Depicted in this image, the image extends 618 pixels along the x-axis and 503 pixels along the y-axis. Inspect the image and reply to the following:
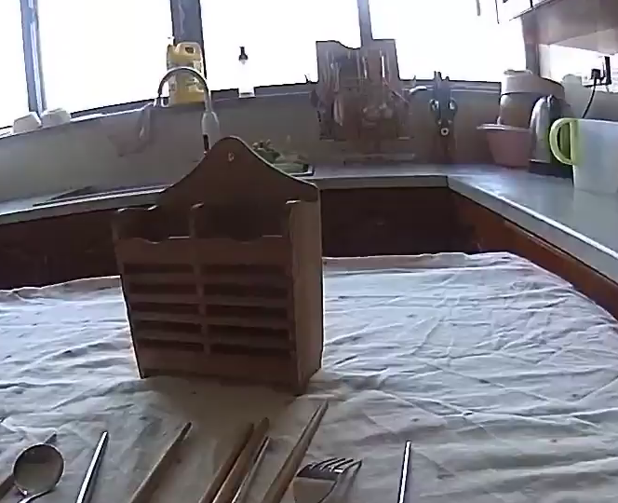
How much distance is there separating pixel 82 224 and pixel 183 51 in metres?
0.826

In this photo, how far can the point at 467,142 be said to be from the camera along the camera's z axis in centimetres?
184.5

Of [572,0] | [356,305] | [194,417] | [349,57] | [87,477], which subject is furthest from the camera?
[349,57]

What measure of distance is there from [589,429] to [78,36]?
2330 mm

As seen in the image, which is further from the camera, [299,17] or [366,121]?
[299,17]

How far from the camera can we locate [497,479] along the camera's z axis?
292 mm

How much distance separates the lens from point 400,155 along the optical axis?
183.4cm

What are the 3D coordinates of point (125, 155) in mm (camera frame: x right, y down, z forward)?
(-650, -366, 1988)

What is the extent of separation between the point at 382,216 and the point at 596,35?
955mm

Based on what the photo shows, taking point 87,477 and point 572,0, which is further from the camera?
point 572,0

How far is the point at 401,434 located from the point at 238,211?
0.692ft

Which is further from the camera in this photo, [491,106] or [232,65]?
[232,65]

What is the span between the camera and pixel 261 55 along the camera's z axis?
2.096 m

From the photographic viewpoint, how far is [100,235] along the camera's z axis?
149.8cm

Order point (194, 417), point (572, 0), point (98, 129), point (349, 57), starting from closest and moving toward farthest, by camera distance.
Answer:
point (194, 417), point (572, 0), point (349, 57), point (98, 129)

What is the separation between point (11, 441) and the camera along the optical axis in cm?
34.8

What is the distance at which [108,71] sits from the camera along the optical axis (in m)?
2.140

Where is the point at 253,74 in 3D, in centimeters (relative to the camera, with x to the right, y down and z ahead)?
(-19.6, -67.5, 210.3)

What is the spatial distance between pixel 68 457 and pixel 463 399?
27.3 centimetres

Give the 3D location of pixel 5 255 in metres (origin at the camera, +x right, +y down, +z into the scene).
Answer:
(-0.874, -0.019, 1.506)

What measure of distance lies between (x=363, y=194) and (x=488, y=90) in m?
0.774

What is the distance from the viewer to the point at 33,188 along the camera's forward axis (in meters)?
2.024

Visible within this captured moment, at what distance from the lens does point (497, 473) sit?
29.6 centimetres
